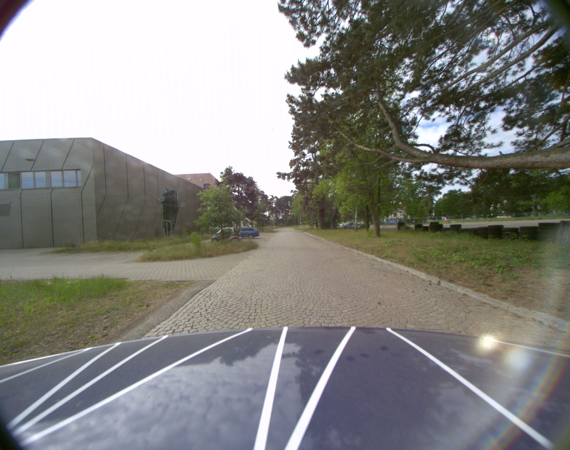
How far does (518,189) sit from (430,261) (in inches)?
252

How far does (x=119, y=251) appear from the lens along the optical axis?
1423 cm

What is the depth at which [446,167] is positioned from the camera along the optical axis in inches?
291

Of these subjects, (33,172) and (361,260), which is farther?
(33,172)

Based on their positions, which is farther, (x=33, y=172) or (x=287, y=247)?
(x=33, y=172)

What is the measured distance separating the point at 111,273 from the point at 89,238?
1530 cm

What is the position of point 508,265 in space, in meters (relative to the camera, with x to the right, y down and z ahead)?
(6.21, 1.08, 5.59)

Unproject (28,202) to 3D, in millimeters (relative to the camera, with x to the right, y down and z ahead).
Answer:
(-23656, -2265, 18359)

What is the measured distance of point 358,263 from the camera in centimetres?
837

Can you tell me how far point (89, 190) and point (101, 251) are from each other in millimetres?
8160

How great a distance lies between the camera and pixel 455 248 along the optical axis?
8499 millimetres

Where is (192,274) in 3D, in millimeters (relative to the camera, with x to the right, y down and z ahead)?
(-3472, 1749, 7412)

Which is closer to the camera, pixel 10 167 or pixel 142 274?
pixel 142 274

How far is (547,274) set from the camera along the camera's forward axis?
440 cm

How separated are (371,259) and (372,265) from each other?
898 millimetres

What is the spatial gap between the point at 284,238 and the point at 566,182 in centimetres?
2050

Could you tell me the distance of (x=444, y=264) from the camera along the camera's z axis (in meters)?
6.54

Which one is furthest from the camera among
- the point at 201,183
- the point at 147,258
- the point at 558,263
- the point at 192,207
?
the point at 201,183

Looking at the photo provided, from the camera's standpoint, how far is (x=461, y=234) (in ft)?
43.2

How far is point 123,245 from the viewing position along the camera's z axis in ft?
49.4

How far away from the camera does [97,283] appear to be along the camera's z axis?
546 cm

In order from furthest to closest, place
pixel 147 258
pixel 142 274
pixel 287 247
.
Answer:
pixel 287 247 > pixel 147 258 > pixel 142 274

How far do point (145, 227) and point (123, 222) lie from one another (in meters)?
3.44
